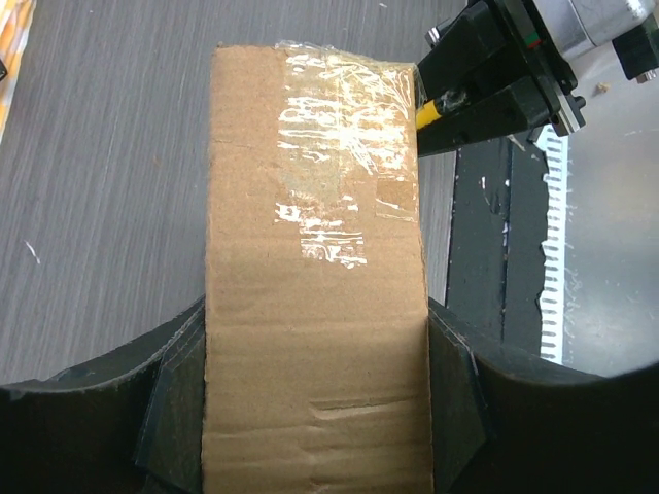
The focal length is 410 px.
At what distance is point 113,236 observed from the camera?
0.355m

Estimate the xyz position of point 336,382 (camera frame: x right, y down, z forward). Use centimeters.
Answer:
(0.1, 3.4, 10.2)

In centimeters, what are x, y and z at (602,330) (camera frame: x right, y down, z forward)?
(28.1, 8.4, 41.3)

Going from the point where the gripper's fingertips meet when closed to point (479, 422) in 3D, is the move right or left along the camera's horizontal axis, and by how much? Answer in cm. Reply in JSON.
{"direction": "right", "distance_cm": 3.2}

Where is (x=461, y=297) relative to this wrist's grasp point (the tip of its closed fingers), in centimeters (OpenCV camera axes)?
(13.2, 3.0, 24.7)

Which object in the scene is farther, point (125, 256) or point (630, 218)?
point (630, 218)

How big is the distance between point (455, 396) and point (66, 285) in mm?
356

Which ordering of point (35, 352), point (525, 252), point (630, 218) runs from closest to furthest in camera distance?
1. point (35, 352)
2. point (525, 252)
3. point (630, 218)

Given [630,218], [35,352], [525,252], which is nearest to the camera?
[35,352]

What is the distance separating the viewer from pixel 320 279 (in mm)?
105

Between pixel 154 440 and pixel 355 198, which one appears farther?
pixel 355 198

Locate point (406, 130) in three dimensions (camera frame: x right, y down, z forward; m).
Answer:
(0.022, -0.034, 0.115)

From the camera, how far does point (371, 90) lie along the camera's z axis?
115 mm

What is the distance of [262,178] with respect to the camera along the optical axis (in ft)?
0.353

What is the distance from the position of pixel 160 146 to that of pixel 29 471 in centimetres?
36.6

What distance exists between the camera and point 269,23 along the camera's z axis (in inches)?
16.15

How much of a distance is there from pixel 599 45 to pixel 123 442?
17.0cm

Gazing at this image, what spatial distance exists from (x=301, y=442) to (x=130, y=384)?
48mm

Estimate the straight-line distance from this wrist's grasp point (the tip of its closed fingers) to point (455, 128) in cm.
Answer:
12.6

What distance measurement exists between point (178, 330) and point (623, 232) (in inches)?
19.35

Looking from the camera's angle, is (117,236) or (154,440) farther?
(117,236)

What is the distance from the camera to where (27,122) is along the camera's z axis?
1.174ft

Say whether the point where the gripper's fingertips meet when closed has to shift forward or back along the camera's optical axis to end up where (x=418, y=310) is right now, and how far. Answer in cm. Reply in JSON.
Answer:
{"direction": "back", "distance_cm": 4.1}

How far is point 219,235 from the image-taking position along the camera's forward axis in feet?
0.343

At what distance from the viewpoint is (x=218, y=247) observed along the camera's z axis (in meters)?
0.104

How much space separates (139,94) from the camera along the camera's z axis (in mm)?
378

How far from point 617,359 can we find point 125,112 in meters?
0.544
